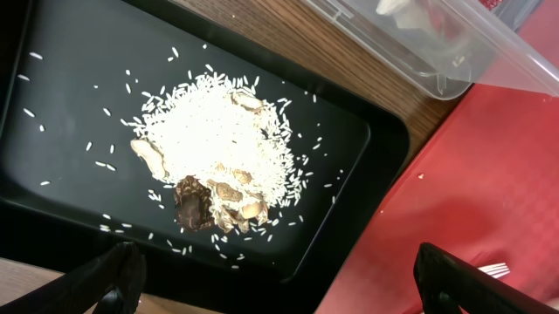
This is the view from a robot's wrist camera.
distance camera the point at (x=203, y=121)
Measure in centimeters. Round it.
20 centimeters.
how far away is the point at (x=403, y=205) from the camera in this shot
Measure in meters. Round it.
Depth: 0.25 meters.
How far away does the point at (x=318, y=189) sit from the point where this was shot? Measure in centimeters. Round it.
The point at (x=318, y=189) sits about 24 centimeters away.
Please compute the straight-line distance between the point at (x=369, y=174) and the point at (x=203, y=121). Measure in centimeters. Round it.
Looks like 13 centimeters.
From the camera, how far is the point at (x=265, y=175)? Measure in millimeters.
I'd estimate 221 millimeters.
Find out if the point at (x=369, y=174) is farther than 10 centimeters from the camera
yep
